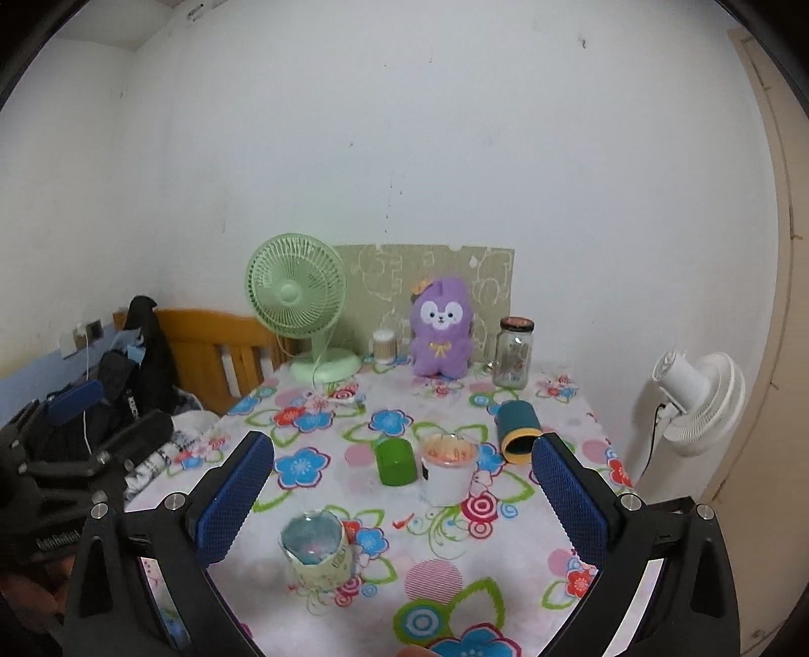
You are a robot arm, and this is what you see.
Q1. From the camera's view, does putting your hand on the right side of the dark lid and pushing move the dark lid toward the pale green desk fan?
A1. yes

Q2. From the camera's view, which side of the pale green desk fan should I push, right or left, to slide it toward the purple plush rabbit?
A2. left

